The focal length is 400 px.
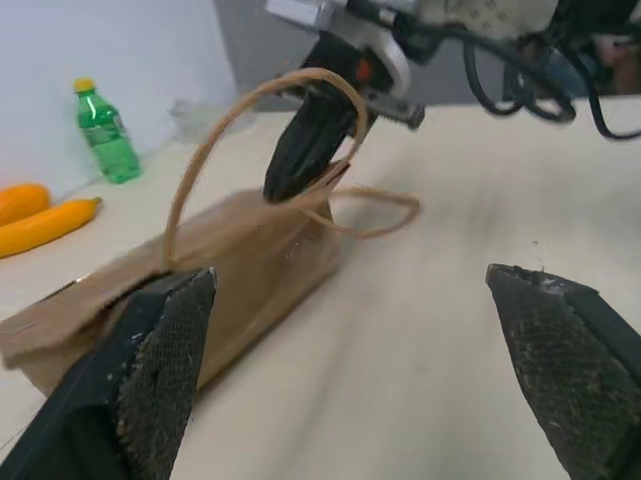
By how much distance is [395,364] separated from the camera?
0.244m

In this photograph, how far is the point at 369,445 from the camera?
0.204m

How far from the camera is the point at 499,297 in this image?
9.5 cm

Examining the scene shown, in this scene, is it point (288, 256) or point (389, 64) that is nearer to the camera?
point (389, 64)

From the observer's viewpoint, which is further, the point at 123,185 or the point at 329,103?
the point at 123,185

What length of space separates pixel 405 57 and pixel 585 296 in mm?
210

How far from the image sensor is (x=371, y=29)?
0.213 meters

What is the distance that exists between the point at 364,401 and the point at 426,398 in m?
0.035

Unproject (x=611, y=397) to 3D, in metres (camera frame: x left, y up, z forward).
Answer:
(-0.044, -0.024, 0.060)

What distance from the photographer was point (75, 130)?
25.58 inches

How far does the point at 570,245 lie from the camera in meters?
0.308

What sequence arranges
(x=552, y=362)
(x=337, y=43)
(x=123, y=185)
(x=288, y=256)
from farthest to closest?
1. (x=123, y=185)
2. (x=288, y=256)
3. (x=337, y=43)
4. (x=552, y=362)

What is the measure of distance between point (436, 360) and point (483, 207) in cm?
18.9

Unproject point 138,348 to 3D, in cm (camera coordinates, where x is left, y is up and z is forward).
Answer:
(2.9, -1.7, 6.3)

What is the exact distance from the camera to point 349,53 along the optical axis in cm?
22.3

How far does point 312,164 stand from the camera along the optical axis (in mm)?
242

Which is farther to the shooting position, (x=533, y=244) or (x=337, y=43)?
(x=533, y=244)

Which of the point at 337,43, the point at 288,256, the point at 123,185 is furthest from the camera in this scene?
the point at 123,185

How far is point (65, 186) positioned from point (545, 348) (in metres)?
0.742

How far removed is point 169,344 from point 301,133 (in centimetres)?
18.8

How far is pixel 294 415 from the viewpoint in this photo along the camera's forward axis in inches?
8.93

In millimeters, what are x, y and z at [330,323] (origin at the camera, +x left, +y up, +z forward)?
(-7, -59, 283)

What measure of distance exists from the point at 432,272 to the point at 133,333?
27.0 centimetres
